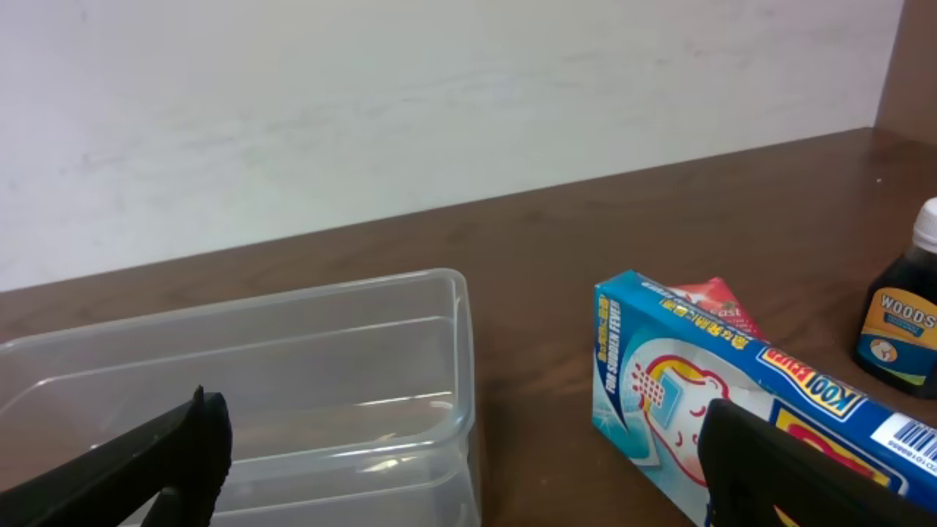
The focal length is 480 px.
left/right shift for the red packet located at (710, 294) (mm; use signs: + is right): +171
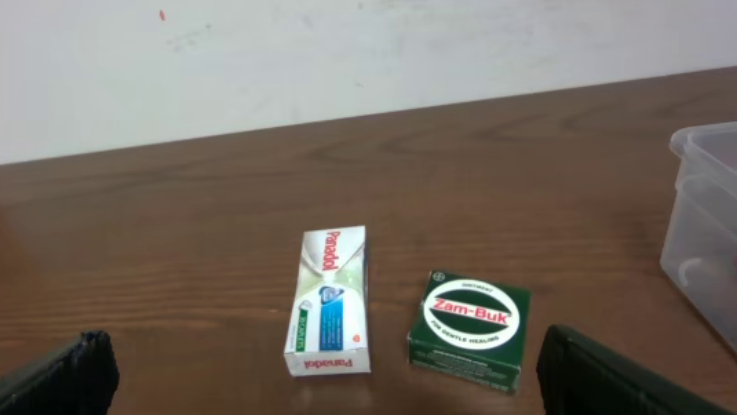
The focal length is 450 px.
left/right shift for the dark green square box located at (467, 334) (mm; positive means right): +89
